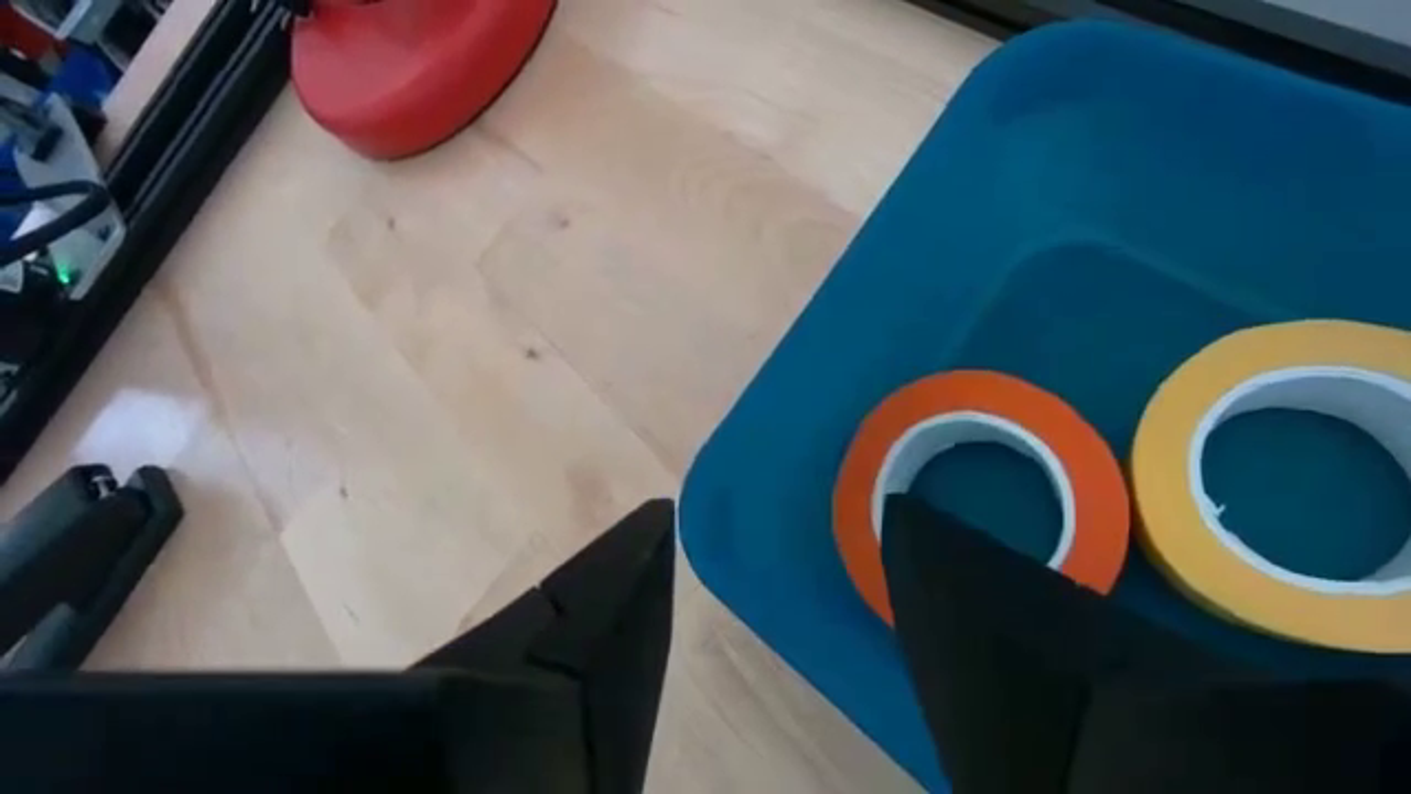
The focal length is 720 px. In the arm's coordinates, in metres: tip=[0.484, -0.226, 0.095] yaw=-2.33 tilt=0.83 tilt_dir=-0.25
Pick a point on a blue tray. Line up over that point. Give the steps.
Blue tray: pixel (885, 331)
Spot straight below the gripper: (909, 577)
Gap right in the picture ≈ 0.006 m (measured in the arm's xy plane; from this camera angle, the point appears left of the landing spot)
Gap up in the picture ≈ 0.055 m
Picture right, in the arm's axes = (cos(yaw), sin(yaw)) = (cos(-2.33), sin(-2.33)) = (-0.688, -0.725)
Picture up, in the arm's axes = (-sin(yaw), cos(yaw)) = (0.725, -0.688)
Move = gap right × picture right + gap up × picture up = 0.006 × (-0.688, -0.725) + 0.055 × (0.725, -0.688) = (0.036, -0.042) m
New position = tip + move = (0.484, -0.226) + (0.036, -0.042) = (0.520, -0.268) m
Length of the move = √(0.036² + (-0.042)²) = 0.055 m
Already lined up (within 0.02 m)? 0.055 ≥ 0.02, so no
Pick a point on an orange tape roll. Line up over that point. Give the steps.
Orange tape roll: pixel (984, 490)
Spot straight below the gripper: (909, 577)
Gap right in the picture ≈ 0.020 m
Gap up in the picture ≈ 0.021 m
Picture right, in the arm's axes = (cos(yaw), sin(yaw)) = (cos(-2.33), sin(-2.33)) = (-0.688, -0.725)
Picture up, in the arm's axes = (-sin(yaw), cos(yaw)) = (0.725, -0.688)
Move = gap right × picture right + gap up × picture up = 0.020 × (-0.688, -0.725) + 0.021 × (0.725, -0.688) = (0.001, -0.029) m
New position = tip + move = (0.484, -0.226) + (0.001, -0.029) = (0.485, -0.255) m
Length of the move = √(0.001² + (-0.029)²) = 0.029 m
Already lined up (within 0.02 m)? 0.029 ≥ 0.02, so no
